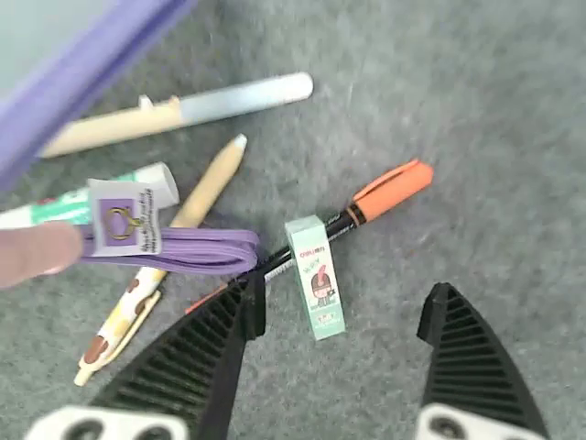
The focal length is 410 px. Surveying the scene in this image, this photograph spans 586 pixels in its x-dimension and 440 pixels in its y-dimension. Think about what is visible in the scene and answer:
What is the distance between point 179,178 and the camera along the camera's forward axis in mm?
205

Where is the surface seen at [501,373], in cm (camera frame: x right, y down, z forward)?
(4.3, 3.3, 8.9)

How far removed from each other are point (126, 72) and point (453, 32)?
0.548 ft

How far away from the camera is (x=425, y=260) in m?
0.220

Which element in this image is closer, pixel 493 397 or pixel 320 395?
pixel 493 397

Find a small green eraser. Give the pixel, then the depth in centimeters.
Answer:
(316, 285), 19.5 centimeters

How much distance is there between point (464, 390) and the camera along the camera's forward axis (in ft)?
0.275

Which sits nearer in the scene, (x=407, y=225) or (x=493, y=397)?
(x=493, y=397)

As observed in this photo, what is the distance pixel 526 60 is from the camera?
0.222 m

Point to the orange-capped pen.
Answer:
(380,192)

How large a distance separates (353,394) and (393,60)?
0.176 meters

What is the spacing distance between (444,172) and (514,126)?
46 mm

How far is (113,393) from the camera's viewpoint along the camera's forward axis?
80 mm

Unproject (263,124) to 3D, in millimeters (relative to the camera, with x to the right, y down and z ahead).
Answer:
(-20, -49, 208)

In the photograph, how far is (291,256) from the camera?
0.676 feet

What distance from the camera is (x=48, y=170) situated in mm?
197

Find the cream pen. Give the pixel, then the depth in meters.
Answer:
[206,188], 0.198 meters

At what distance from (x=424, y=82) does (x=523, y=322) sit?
0.462ft

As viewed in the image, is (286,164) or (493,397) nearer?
(493,397)

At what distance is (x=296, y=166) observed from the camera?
0.692 feet
